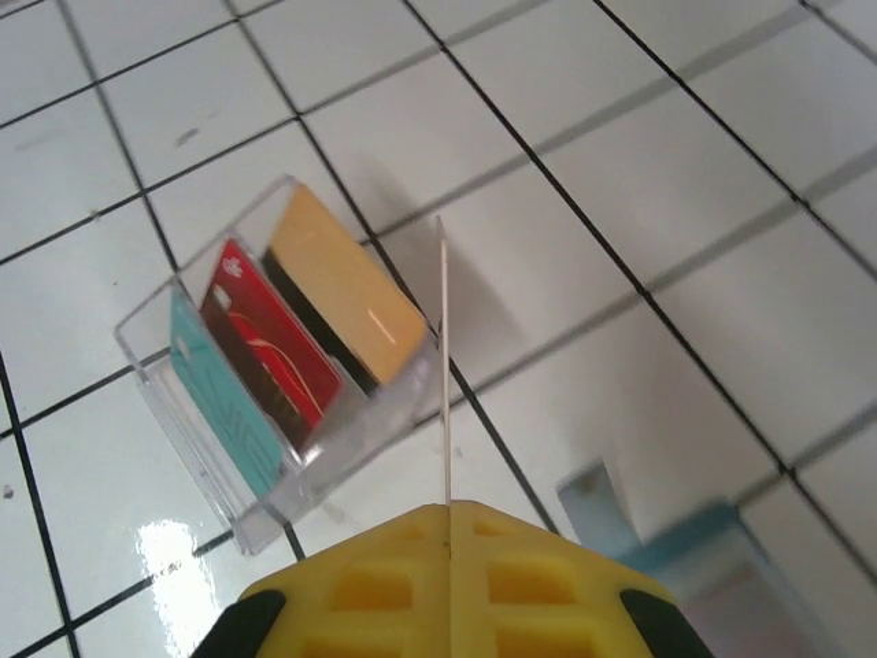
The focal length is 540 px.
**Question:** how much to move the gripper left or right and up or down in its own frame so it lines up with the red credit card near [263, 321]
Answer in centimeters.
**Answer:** Move 7.4cm left and 2.1cm down.

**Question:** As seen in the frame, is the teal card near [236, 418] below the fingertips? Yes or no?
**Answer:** No.

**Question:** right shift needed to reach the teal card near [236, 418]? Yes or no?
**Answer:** no

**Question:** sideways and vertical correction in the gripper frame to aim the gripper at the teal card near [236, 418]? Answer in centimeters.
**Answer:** Move the gripper 8.6cm left and 5.8cm down.

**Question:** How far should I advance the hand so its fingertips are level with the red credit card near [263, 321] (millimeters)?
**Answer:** 132mm from the fingertips.

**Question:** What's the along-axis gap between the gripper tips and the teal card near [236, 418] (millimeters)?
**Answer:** The teal card near [236, 418] is 116mm ahead.

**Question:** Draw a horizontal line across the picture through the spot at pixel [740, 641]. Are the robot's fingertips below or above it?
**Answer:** In the picture, the robot's fingertips are above the spot at pixel [740, 641].

